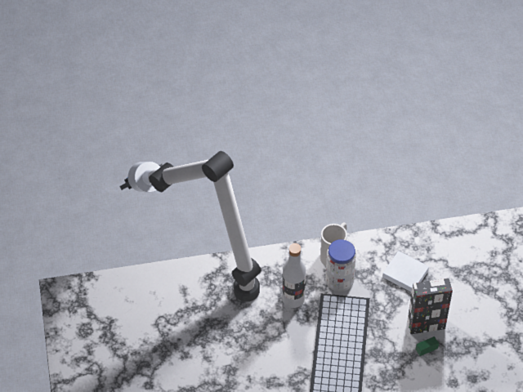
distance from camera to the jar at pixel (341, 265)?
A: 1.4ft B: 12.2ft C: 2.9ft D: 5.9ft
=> B
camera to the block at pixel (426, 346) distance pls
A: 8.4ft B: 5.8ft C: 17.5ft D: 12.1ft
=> D
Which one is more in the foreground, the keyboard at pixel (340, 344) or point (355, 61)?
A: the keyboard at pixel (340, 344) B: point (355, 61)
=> A
